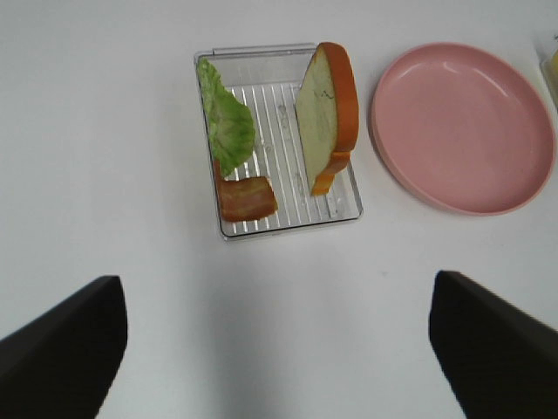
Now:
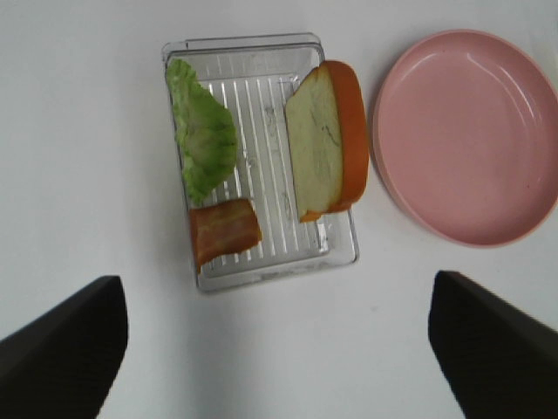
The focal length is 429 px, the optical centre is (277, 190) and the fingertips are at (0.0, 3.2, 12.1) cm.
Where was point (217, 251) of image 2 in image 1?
[239, 217]
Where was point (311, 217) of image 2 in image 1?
[321, 188]
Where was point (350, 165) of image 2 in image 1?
[343, 112]
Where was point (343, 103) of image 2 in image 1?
[335, 64]
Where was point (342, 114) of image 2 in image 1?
[334, 72]
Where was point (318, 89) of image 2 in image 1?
[317, 67]
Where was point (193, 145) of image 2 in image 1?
[219, 132]
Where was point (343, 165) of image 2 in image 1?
[337, 111]
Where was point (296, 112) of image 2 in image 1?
[303, 100]
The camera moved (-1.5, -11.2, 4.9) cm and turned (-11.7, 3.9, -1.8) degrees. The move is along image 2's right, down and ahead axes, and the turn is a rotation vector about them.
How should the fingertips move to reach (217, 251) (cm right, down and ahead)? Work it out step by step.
Same point in image 1: (239, 217)
Lens distortion: small
Without the rotation = (239, 217) rotated by (11.7, -3.9, 1.8) degrees = (209, 127)
Shift in y = 127 - 251 = -124 px
Pixels from centre = 127 - 190 = -63 px
Depth = (focal length × move down - pixels from centre × move ahead) / shift = (429 × (-11.2) - (-63) × 4.9) / (-124) = (-4804.8 - (-308.7)) / (-124) = -4496.1 / (-124) = 36.3 cm
Right of the camera = (x - centre x) × depth / focal length = (217 - 277) × 36.3 / 429 = -5.1 cm
Down from the camera = (y - centre y) × depth / focal length = (251 - 190) × 36.3 / 429 = 5.2 cm
Offset = (right, down, depth) - fingertips = (-5.1, 5.2, 36.3) - (0.0, 3.2, 12.1) = (-5.1, 2.0, 24.2) cm
Between the fingers? no
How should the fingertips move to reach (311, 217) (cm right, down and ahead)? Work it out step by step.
Same point in image 1: (321, 188)
Lens distortion: small
Without the rotation = (321, 188) rotated by (11.7, -3.9, 1.8) degrees = (294, 100)
Shift in y = 100 - 217 = -117 px
Pixels from centre = 100 - 190 = -90 px
Depth = (focal length × move down - pixels from centre × move ahead) / shift = (429 × (-11.2) - (-90) × 4.9) / (-117) = (-4804.8 - (-441)) / (-117) = -4363.8 / (-117) = 37.3 cm
Right of the camera = (x - centre x) × depth / focal length = (311 - 277) × 37.3 / 429 = 3.0 cm
Down from the camera = (y - centre y) × depth / focal length = (217 - 190) × 37.3 / 429 = 2.3 cm
Offset = (right, down, depth) - fingertips = (3.0, 2.3, 37.3) - (0.0, 3.2, 12.1) = (3.0, -0.9, 25.2) cm
Between the fingers? no
